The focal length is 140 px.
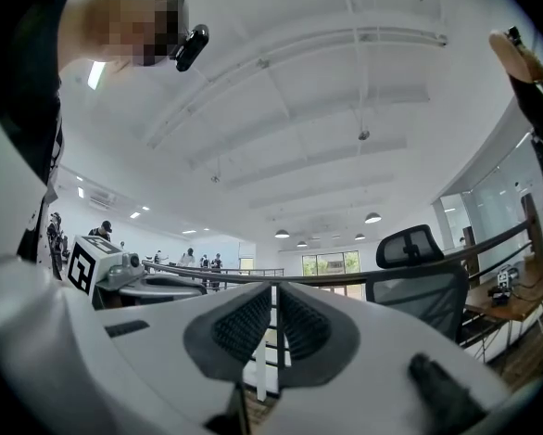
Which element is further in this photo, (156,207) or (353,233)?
(353,233)

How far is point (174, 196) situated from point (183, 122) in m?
1.791

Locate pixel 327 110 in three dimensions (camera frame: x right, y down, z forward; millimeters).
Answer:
(1023, -1966, 2065)

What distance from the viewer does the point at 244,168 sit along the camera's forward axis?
3.844m

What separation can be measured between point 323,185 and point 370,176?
1.603 m

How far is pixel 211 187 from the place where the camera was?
4.167 metres

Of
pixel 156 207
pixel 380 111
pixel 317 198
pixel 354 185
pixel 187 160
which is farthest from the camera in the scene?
pixel 317 198

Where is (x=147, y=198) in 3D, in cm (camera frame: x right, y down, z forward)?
(-270.6, -38.7, 246.3)

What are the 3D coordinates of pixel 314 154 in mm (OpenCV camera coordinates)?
(1116, -1640, 3323)

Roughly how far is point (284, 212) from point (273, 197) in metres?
1.037

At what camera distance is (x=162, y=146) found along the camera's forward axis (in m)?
2.614

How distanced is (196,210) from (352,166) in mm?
4660

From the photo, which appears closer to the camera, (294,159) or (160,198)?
(160,198)

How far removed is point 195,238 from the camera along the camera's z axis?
21.593ft

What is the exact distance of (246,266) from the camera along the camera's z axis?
5.890 m

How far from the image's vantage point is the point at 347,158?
10.673 ft

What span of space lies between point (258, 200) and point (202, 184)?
7.342 ft

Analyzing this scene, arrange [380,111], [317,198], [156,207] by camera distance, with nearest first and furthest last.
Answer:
[380,111] → [156,207] → [317,198]

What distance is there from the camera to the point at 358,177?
399.4 centimetres

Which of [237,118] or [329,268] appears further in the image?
[329,268]

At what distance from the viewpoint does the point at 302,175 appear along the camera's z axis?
4.079 m

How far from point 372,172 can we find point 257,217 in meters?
4.852

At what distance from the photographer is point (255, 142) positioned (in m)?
2.968
